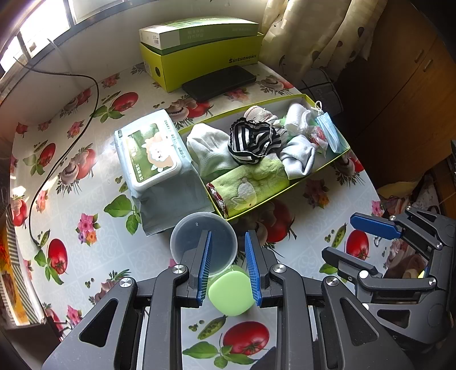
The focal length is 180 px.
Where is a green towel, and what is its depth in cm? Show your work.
Pixel: (242, 188)
Edge pixels: (239, 166), (259, 203)
Span in the image = √((259 - 239)² + (203 - 166)²) = 42 px
Real span ≈ 5.6 cm
Distance = focal length · real span / span in the image = 180 · 5.6 / 42 = 24.0 cm
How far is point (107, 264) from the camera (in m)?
0.203
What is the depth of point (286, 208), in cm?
25.6
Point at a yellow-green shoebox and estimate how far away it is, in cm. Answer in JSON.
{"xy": [171, 70], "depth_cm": 27.6}
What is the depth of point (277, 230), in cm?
24.5
